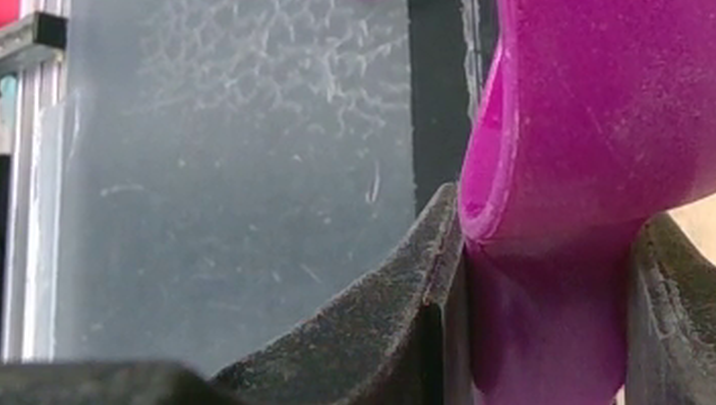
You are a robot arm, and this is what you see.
farther one between point (19,336) and point (340,316): point (19,336)
closer to viewer point (157,163) vs point (684,257): point (684,257)
point (157,163) / point (37,257) distance: 6.6 in
